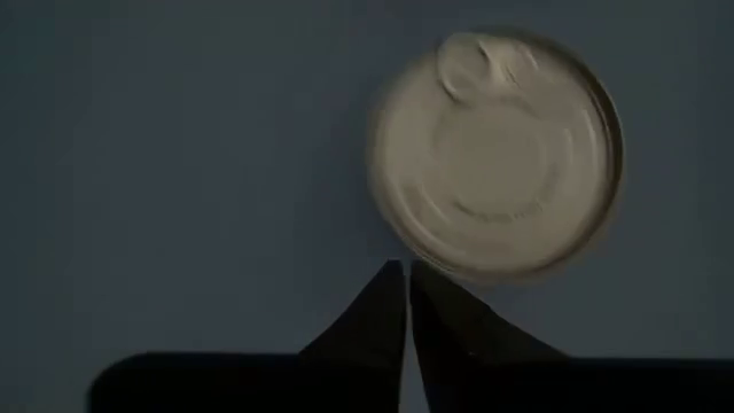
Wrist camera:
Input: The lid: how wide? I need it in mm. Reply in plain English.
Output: Close to 80 millimeters.
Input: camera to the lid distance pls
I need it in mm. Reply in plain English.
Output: It's roughly 119 millimeters from the lens.
